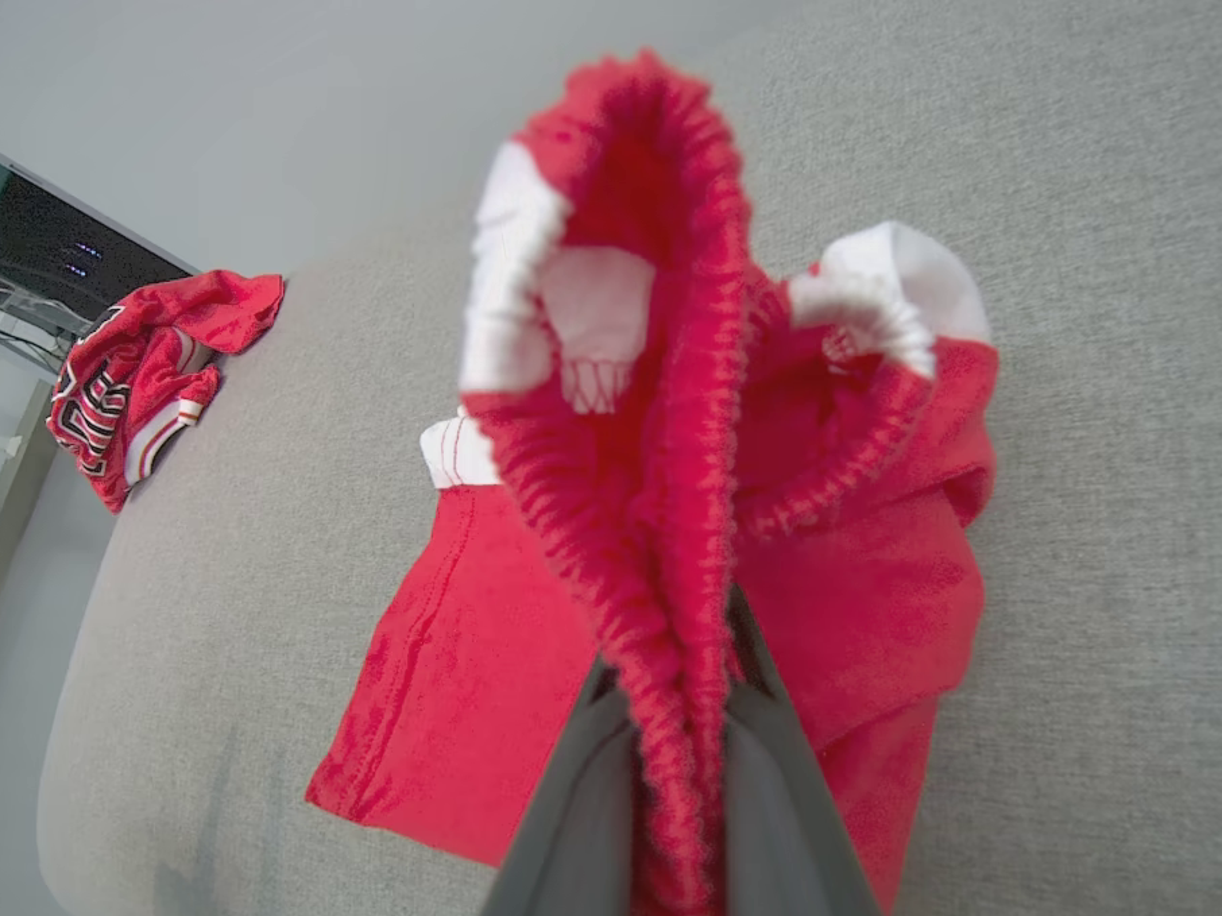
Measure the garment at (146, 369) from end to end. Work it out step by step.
Actual size ~ 17.9 cm
Endpoints: (73, 454), (232, 272)
Apparent size = sqrt((232 - 73)**2 + (454 - 272)**2) = 242 px
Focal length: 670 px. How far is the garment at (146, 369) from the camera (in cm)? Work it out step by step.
Distance = focal length * actual size / apparent size = 670 * 17.9 / 242 = 49.6 cm
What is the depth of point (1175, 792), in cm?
12.6
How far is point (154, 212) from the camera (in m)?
0.837
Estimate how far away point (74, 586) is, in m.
1.642
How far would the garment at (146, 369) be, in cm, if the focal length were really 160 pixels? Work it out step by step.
Distance = focal length * actual size / apparent size = 160 * 17.9 / 242 = 11.8 cm
